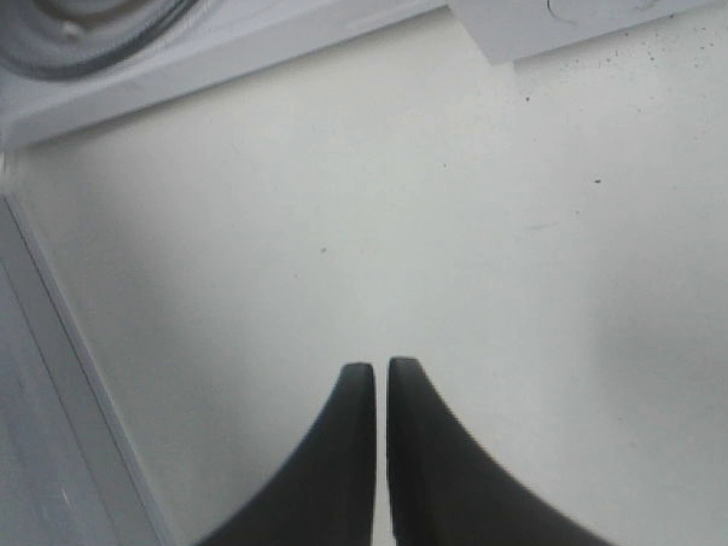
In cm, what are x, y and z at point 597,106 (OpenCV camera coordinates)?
(9.0, -6.4, 23.1)

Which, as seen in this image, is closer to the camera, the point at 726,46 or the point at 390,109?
the point at 726,46

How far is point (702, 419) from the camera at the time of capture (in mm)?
202

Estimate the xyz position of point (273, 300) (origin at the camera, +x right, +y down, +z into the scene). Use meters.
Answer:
(-0.042, 0.012, 0.280)

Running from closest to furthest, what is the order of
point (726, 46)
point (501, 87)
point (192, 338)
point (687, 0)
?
point (687, 0) → point (726, 46) → point (501, 87) → point (192, 338)

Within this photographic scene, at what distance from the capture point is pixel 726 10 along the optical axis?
0.709 feet

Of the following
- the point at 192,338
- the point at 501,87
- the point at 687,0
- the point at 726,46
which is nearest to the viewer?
the point at 687,0

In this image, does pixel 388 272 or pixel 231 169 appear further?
pixel 231 169

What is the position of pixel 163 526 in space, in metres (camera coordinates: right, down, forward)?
(-0.092, 0.116, 0.285)

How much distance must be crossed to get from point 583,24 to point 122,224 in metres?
0.249

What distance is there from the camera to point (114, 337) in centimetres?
31.8

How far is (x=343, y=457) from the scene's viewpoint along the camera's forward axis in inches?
3.24

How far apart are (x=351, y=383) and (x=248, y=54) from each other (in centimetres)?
21.8

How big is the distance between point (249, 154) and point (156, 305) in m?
0.090

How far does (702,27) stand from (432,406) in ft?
0.658

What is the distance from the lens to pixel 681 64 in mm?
221

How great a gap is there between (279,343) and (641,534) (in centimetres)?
15.7

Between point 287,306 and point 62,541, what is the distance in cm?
16.3

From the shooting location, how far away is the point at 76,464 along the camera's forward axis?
1.019 ft

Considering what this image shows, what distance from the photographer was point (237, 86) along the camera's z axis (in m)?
0.307

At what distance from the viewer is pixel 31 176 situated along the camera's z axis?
0.366 metres

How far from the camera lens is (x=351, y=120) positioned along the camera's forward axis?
10.87 inches
